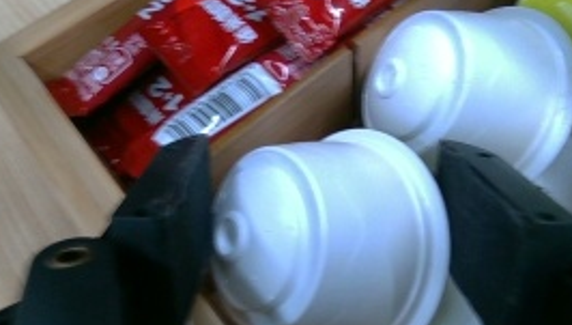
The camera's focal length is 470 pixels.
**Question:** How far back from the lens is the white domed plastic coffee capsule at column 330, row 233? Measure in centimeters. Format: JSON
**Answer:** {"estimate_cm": 7.7}

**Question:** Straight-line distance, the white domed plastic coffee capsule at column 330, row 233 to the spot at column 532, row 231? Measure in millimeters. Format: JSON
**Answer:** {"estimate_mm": 30}

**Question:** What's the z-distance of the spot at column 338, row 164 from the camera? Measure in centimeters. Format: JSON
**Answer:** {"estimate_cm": 8.3}

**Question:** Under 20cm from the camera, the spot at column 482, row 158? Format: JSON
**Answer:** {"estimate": true}

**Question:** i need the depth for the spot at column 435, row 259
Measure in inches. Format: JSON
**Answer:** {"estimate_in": 3.3}

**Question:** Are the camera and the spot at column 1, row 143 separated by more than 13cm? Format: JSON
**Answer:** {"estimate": true}

